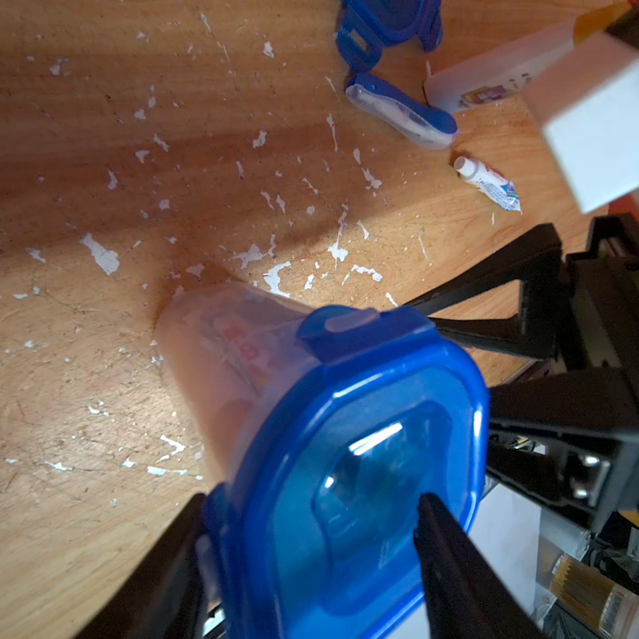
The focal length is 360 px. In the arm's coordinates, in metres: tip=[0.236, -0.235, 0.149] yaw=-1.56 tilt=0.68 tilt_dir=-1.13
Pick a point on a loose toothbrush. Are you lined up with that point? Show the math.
Loose toothbrush: pixel (402, 114)
Where the gripper would land, going straight down: (177, 364)
Offset right in the picture ≈ 0.155 m
Offset up in the picture ≈ 0.141 m
Picture right, in the arm's axes = (cos(yaw), sin(yaw)) = (cos(-1.56), sin(-1.56)) = (0.011, -1.000)
Picture up, in the arm's axes = (-sin(yaw), cos(yaw)) = (1.000, 0.011)
Move = offset right × picture right + offset up × picture up = 0.155 × (0.011, -1.000) + 0.141 × (1.000, 0.011) = (0.143, -0.153) m
New position = tip + move = (0.236, -0.235) + (0.143, -0.153) = (0.379, -0.388) m
Distance to move = √(0.143² + (-0.153)²) = 0.209 m
Lined up (within 0.02 m)? 0.209 ≥ 0.02, so no
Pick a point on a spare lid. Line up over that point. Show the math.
Spare lid: pixel (386, 21)
Where the gripper would land, going straight down: (177, 364)
Offset right in the picture ≈ 0.142 m
Offset up in the picture ≈ 0.192 m
Picture right, in the arm's axes = (cos(yaw), sin(yaw)) = (cos(-1.56), sin(-1.56)) = (0.011, -1.000)
Picture up, in the arm's axes = (-sin(yaw), cos(yaw)) = (1.000, 0.011)
Move = offset right × picture right + offset up × picture up = 0.142 × (0.011, -1.000) + 0.192 × (1.000, 0.011) = (0.194, -0.140) m
New position = tip + move = (0.236, -0.235) + (0.194, -0.140) = (0.430, -0.375) m
Distance to move = √(0.194² + (-0.140)²) = 0.239 m
Lined up before moving (within 0.02 m)? 0.239 ≥ 0.02, so no
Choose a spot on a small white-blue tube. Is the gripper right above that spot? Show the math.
Small white-blue tube: pixel (488, 186)
Where the gripper would land, going straight down: (177, 364)
Offset right in the picture ≈ 0.263 m
Offset up in the picture ≈ 0.104 m
Picture right, in the arm's axes = (cos(yaw), sin(yaw)) = (cos(-1.56), sin(-1.56)) = (0.011, -1.000)
Picture up, in the arm's axes = (-sin(yaw), cos(yaw)) = (1.000, 0.011)
Move = offset right × picture right + offset up × picture up = 0.263 × (0.011, -1.000) + 0.104 × (1.000, 0.011) = (0.107, -0.262) m
New position = tip + move = (0.236, -0.235) + (0.107, -0.262) = (0.343, -0.497) m
Distance to move = √(0.107² + (-0.262)²) = 0.283 m
Lined up (within 0.02 m)? 0.283 ≥ 0.02, so no
